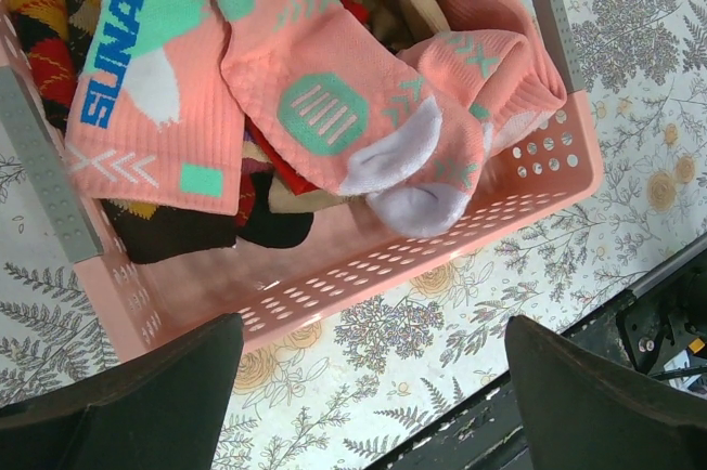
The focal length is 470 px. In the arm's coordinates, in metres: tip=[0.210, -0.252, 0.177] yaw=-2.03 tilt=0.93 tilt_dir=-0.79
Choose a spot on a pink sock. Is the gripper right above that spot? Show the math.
Pink sock: at (154, 134)
Going straight down, the gripper lands at: (290, 294)
Offset right in the picture ≈ -0.069 m
Offset up in the picture ≈ 0.081 m
Picture right, in the arm's axes = (cos(yaw), sin(yaw)) = (cos(-2.03), sin(-2.03)) = (-0.443, -0.896)
Picture up, in the arm's axes = (-sin(yaw), cos(yaw)) = (0.896, -0.443)
Move = offset right × picture right + offset up × picture up = -0.069 × (-0.443, -0.896) + 0.081 × (0.896, -0.443) = (0.103, 0.026) m
New position = tip + move = (0.210, -0.252) + (0.103, 0.026) = (0.313, -0.226) m
Length of the move = √(0.103² + 0.026²) = 0.106 m
Lined up (within 0.02 m)? 0.106 ≥ 0.02, so no
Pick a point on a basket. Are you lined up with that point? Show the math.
Basket: at (234, 282)
Going straight down, the gripper lands at: (290, 294)
Offset right in the picture ≈ -0.026 m
Offset up in the picture ≈ 0.005 m
Picture right, in the arm's axes = (cos(yaw), sin(yaw)) = (cos(-2.03), sin(-2.03)) = (-0.443, -0.896)
Picture up, in the arm's axes = (-sin(yaw), cos(yaw)) = (0.896, -0.443)
Move = offset right × picture right + offset up × picture up = -0.026 × (-0.443, -0.896) + 0.005 × (0.896, -0.443) = (0.016, 0.021) m
New position = tip + move = (0.210, -0.252) + (0.016, 0.021) = (0.226, -0.231) m
Length of the move = √(0.016² + 0.021²) = 0.026 m
Lined up (within 0.02 m)? 0.026 ≥ 0.02, so no
